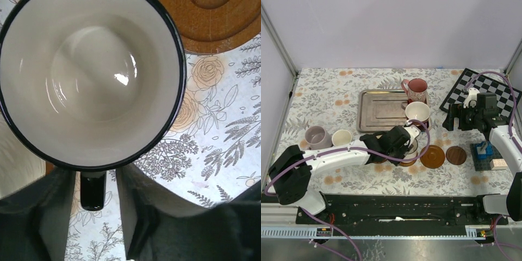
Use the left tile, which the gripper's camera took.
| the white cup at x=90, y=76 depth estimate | 127mm |
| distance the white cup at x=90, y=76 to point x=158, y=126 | 47mm |
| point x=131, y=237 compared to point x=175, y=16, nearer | point x=131, y=237 |
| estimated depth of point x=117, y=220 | 240mm |
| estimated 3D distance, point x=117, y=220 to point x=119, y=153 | 149mm |
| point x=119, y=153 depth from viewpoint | 115mm |
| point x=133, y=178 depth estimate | 104mm |
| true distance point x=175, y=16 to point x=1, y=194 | 181mm |
